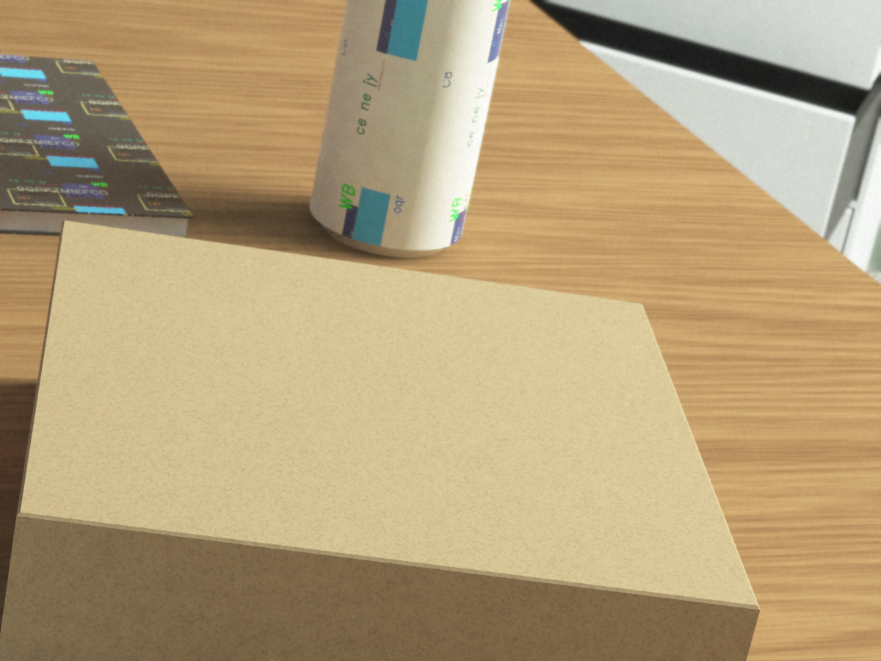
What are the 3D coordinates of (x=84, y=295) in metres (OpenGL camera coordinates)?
(-0.111, 0.011, -0.776)

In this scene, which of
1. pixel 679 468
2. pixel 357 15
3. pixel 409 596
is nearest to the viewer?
pixel 409 596

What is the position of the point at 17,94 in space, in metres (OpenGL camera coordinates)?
(-0.183, 0.102, -1.080)

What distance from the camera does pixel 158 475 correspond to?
676mm

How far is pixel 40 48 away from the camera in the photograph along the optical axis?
1.176 m

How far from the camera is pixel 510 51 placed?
1.317 m

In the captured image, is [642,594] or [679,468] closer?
[642,594]

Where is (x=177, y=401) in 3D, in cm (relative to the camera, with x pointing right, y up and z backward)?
(-7.6, -2.0, -72.0)

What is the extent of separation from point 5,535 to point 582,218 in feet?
1.364

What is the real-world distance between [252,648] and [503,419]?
0.408 ft

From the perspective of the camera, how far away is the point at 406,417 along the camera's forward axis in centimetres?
73.9

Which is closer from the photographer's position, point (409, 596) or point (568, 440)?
point (409, 596)

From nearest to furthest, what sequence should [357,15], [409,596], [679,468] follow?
[409,596] < [679,468] < [357,15]

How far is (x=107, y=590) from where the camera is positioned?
65.4 cm

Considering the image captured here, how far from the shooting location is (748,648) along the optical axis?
0.677 metres

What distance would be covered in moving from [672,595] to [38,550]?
16.8 cm

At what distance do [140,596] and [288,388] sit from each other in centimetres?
10.7

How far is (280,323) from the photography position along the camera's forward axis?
30.89 inches

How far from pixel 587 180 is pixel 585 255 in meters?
0.097

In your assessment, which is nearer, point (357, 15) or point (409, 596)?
point (409, 596)

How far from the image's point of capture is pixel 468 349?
2.603 ft

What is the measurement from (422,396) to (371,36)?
266mm

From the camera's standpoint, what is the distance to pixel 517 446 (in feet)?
2.411
